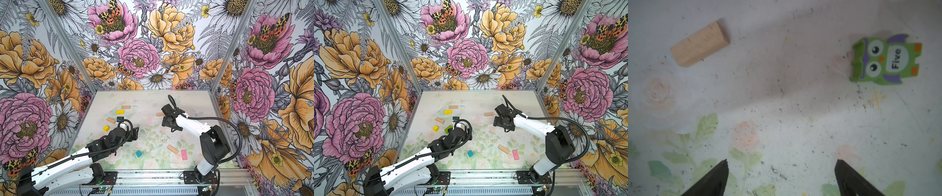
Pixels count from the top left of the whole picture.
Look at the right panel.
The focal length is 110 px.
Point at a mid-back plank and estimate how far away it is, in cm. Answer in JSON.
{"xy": [700, 45], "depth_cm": 14.5}
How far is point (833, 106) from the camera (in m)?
0.158
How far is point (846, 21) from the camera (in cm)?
14.6
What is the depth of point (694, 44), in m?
0.145
